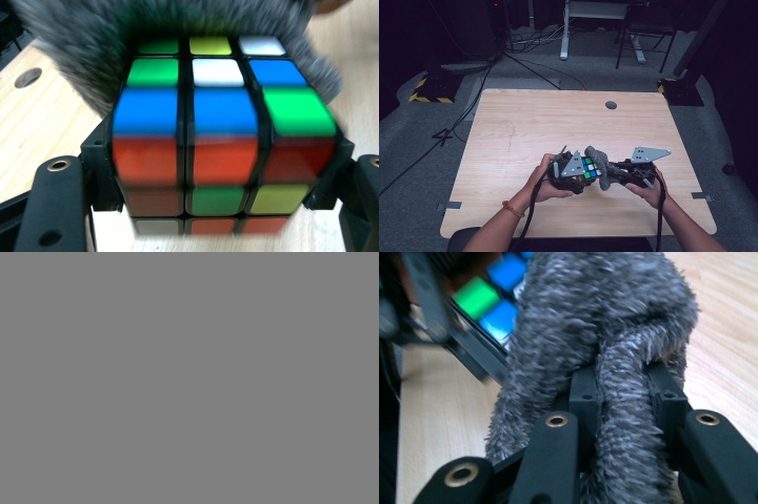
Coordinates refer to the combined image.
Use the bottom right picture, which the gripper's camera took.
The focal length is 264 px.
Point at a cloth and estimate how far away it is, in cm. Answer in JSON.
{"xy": [600, 304], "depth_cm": 8.7}
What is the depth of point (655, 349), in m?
0.090
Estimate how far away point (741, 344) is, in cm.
28.5
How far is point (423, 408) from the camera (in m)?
0.261
